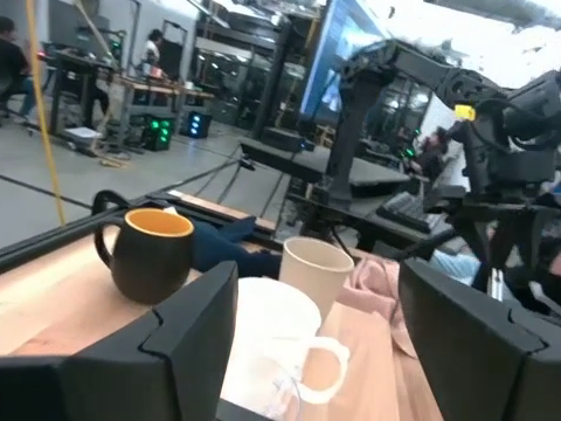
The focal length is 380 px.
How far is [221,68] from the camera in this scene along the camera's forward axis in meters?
5.383

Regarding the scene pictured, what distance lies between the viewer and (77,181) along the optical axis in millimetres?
3422

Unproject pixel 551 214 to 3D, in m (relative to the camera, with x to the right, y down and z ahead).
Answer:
(0.340, 0.005, 0.466)

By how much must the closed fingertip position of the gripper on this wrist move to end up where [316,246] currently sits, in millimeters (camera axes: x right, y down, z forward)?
(33, 25, 365)

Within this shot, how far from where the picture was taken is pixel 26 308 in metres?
0.445

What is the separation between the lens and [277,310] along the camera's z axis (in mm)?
332

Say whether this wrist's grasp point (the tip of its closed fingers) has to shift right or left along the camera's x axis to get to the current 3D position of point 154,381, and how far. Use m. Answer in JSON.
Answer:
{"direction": "left", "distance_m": 0.030}

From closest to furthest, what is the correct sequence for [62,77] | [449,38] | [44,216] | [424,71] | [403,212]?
[424,71]
[403,212]
[44,216]
[62,77]
[449,38]

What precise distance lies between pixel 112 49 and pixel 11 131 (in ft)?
4.866

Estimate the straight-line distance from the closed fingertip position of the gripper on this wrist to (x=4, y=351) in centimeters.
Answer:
41.3

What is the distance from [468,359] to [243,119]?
18.921 feet

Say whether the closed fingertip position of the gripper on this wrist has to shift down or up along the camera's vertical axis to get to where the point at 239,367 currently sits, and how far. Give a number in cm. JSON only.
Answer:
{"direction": "down", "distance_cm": 10.9}

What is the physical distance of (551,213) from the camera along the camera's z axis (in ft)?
1.528

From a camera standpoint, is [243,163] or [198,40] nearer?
[243,163]

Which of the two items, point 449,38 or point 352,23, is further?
point 449,38

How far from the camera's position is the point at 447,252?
996 mm

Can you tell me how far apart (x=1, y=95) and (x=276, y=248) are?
4.431 metres

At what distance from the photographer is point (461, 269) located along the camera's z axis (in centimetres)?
96.4

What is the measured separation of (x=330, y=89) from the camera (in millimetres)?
1253

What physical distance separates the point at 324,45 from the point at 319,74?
0.087m

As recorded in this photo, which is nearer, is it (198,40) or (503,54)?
(503,54)

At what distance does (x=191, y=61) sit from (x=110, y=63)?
1315 millimetres

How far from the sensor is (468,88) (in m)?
0.511

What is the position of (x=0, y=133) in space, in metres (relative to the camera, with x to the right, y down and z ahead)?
(-3.033, -0.830, 4.109)

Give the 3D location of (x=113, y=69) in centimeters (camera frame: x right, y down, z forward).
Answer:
(-186.3, -157.7, 424.9)

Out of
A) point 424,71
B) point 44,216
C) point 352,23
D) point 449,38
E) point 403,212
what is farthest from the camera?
point 449,38

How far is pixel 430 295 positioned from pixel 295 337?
24.5 centimetres
